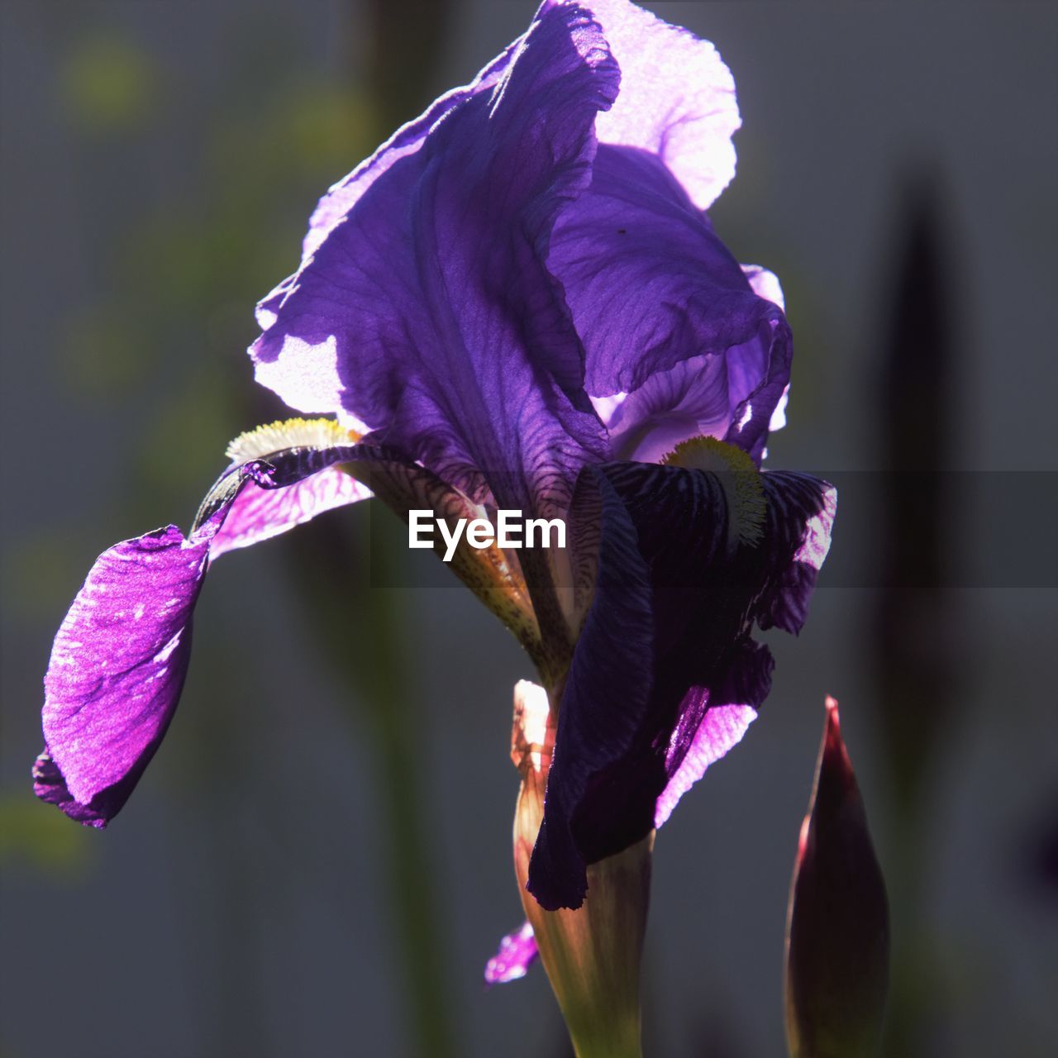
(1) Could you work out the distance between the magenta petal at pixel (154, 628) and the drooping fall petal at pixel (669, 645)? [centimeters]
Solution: 6.6 centimetres
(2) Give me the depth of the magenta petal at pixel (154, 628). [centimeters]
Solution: 23.5 centimetres
